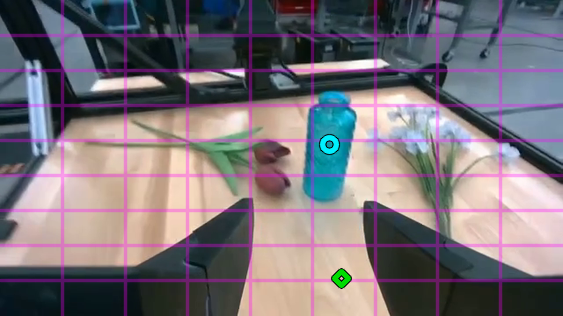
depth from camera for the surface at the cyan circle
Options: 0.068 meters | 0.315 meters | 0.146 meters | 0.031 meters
0.315 meters
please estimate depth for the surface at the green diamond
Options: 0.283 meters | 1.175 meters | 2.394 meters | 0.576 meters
0.283 meters
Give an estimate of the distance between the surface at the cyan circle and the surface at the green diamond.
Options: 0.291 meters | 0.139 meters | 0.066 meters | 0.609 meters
0.139 meters
